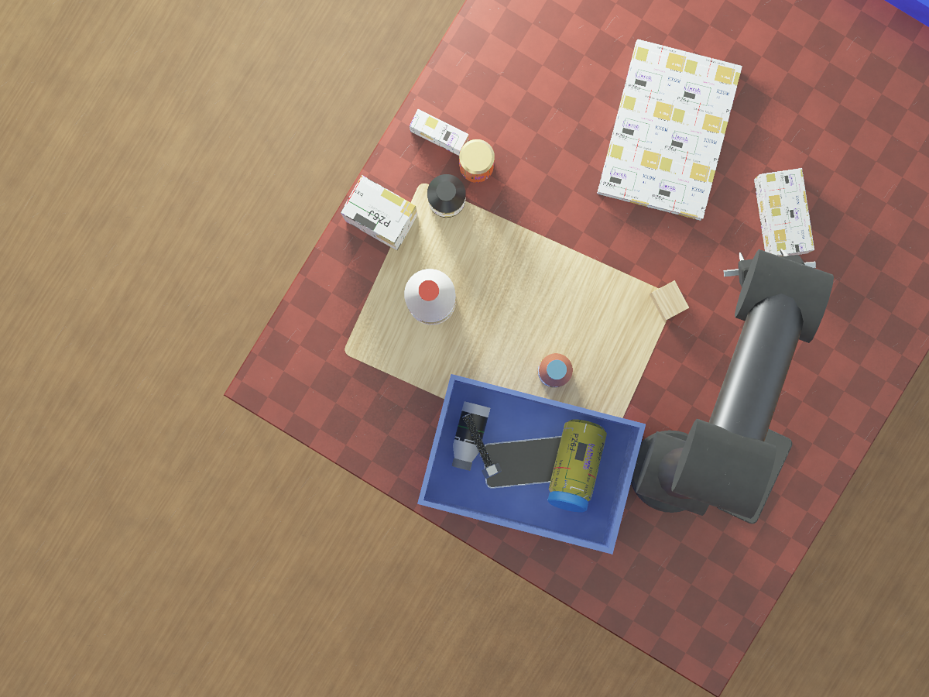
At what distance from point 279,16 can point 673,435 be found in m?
1.359

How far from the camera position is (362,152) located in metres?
4.577

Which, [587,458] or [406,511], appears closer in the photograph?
[587,458]

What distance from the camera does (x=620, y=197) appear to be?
3.707 meters

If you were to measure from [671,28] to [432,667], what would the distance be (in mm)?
1419

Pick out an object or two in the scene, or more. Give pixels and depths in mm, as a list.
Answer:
- box (784, 212): 3667 mm
- bottle (555, 370): 3622 mm

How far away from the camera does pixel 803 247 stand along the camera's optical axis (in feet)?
12.026

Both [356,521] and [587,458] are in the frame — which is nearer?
[587,458]

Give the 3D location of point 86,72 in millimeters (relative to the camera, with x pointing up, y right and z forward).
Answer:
(529, -725, 4582)

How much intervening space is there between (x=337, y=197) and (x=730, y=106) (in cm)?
108.8

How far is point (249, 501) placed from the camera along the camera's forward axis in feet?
14.950

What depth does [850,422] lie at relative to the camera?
12.244 ft

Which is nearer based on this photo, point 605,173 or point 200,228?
point 605,173

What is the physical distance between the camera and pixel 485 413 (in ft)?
12.114

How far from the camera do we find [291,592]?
4.551 m

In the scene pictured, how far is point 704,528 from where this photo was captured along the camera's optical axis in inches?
146.73

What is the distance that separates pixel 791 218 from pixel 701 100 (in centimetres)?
23.4

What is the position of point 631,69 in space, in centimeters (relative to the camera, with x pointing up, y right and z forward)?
(43.4, 25.9, 371.4)
